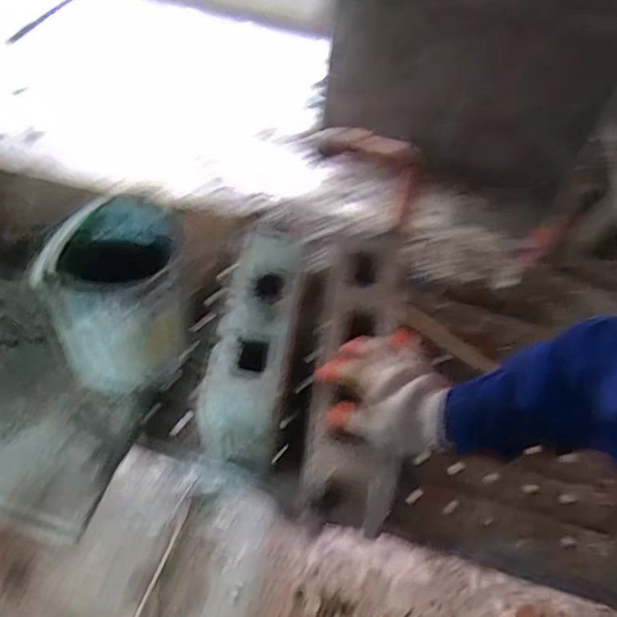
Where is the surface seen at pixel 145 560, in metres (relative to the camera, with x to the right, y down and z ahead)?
(-0.359, 0.555, 1.196)

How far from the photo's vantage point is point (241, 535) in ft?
4.05

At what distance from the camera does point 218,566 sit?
3.946 feet

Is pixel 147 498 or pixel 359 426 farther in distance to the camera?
pixel 147 498

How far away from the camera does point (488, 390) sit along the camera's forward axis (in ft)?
1.66

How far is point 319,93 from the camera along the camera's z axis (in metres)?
2.08

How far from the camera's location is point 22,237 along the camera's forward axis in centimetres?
91.4

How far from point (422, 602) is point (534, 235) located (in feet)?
3.47

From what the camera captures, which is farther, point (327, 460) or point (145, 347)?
point (145, 347)

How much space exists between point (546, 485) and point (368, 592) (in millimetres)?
637

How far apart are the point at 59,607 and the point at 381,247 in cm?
129.2

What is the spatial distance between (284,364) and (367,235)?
1.25 meters

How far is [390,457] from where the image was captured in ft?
1.85

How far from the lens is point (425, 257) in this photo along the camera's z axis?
1.73 m

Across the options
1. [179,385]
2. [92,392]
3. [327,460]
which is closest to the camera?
[327,460]

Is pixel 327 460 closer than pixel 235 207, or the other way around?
pixel 327 460

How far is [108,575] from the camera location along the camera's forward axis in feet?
3.80

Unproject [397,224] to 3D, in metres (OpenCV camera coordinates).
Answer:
(0.302, -0.286, 1.853)

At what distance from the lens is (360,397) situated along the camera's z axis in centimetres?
59.3

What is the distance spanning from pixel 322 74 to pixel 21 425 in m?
1.82

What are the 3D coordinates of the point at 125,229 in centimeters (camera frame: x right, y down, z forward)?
(-25.2, -10.9, 74.7)

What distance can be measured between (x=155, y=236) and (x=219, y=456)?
1.039 feet

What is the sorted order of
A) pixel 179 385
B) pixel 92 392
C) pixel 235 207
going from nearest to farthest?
pixel 92 392 → pixel 179 385 → pixel 235 207
